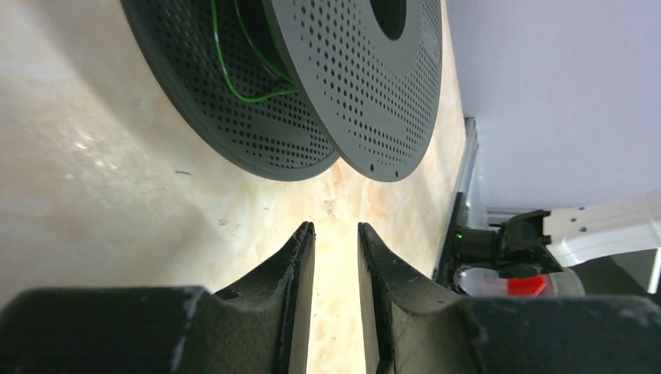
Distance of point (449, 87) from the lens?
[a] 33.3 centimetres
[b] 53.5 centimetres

b

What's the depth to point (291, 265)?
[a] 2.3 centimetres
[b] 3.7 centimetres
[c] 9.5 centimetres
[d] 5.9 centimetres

c

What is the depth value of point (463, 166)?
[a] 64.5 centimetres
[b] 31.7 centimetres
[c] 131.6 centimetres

a

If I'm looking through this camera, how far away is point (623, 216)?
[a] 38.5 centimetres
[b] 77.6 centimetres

a

